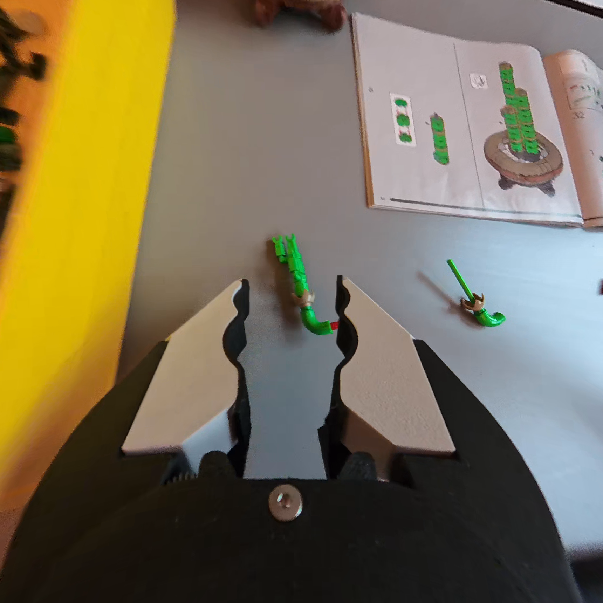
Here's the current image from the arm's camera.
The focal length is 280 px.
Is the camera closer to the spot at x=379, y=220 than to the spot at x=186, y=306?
No.
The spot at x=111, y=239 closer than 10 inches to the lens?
Yes.
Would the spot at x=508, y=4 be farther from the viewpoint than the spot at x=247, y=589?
Yes.
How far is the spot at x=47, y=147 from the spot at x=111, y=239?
About 2.2 inches.
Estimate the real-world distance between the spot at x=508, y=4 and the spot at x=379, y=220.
About 11.8 inches.
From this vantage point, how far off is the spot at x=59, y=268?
About 3.1 inches.
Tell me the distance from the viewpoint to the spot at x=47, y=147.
About 2.7 inches.
